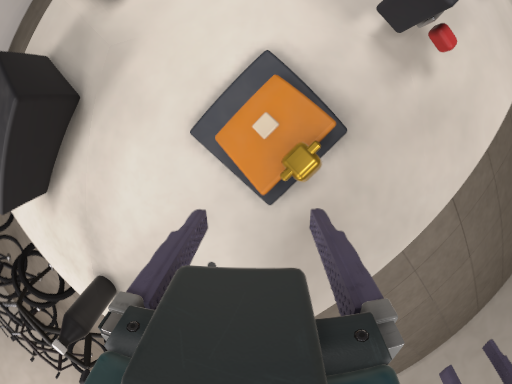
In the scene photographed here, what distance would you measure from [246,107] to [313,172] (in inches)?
5.36

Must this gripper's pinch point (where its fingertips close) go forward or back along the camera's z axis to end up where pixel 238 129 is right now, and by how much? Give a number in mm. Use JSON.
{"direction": "forward", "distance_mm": 119}

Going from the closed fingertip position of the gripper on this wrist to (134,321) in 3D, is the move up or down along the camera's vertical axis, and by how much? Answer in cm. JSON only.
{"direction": "down", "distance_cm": 1.9}

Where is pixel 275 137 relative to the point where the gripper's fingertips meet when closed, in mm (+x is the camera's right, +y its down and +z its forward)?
(23, -89, 97)

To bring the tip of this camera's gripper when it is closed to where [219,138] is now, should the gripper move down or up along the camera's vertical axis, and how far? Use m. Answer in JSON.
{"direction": "up", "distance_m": 0.097}

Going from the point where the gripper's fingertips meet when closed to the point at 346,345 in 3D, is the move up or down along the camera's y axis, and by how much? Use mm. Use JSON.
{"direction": "down", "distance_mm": 20}

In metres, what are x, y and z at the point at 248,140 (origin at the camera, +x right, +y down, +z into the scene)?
(-0.010, -0.068, 0.279)

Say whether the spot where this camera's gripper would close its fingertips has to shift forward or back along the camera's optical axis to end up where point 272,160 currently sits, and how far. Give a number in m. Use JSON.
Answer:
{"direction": "forward", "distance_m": 0.097}

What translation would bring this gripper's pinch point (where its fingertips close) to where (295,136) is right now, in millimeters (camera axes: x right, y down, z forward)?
(46, -89, 87)

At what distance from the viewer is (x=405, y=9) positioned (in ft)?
0.47

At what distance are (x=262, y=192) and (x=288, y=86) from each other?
14.4 cm

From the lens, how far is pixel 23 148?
0.22 meters

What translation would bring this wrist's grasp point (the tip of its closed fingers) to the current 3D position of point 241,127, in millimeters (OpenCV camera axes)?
(-21, -109, 117)

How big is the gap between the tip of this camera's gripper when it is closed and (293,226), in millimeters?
210

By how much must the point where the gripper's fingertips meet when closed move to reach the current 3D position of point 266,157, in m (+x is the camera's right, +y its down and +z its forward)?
(0.011, -0.064, 0.100)

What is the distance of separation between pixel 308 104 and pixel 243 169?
118 mm

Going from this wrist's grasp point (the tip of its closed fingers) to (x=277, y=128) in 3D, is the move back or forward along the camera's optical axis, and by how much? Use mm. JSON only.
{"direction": "forward", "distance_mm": 96}

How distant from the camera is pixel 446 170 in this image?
0.32 metres

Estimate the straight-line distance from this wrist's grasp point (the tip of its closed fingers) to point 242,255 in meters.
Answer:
0.24

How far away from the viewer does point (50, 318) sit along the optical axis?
87.14 inches
